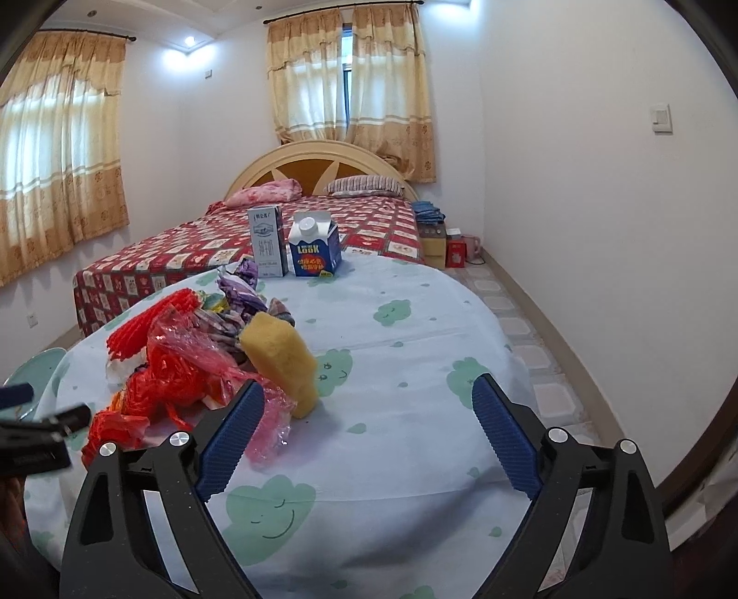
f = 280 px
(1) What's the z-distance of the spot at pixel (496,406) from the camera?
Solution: 8.8 centimetres from the camera.
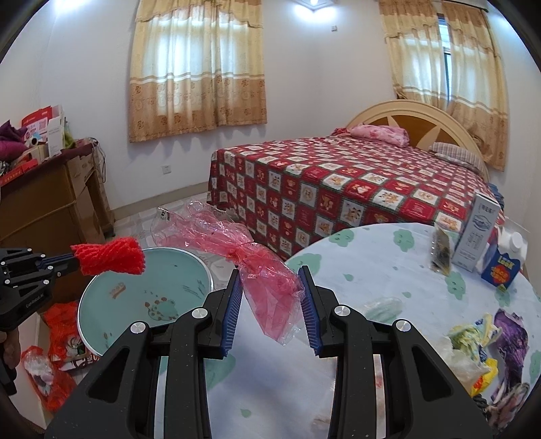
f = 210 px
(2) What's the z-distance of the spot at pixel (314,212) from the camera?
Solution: 74.7 centimetres from the camera.
